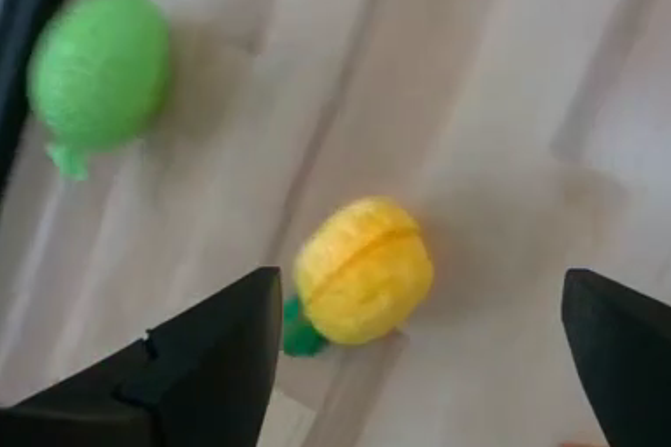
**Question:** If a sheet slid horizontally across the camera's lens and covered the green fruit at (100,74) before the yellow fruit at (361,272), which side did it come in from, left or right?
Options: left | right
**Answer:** left

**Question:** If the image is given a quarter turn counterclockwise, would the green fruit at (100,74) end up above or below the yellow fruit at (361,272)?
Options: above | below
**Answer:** below

